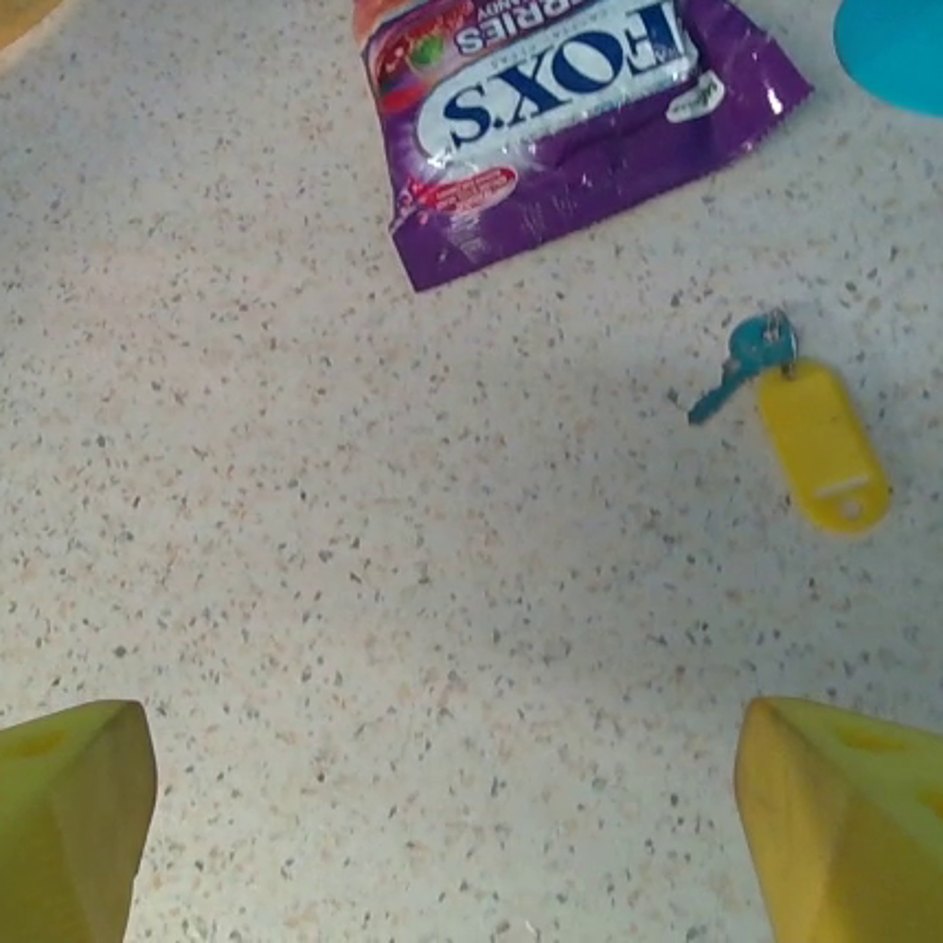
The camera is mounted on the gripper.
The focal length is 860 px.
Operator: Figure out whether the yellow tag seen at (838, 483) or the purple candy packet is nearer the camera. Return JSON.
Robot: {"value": "yellow tag"}
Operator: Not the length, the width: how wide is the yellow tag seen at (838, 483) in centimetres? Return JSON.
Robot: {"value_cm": 2.2}
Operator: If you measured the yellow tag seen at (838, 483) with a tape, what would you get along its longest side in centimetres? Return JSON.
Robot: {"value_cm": 4.6}
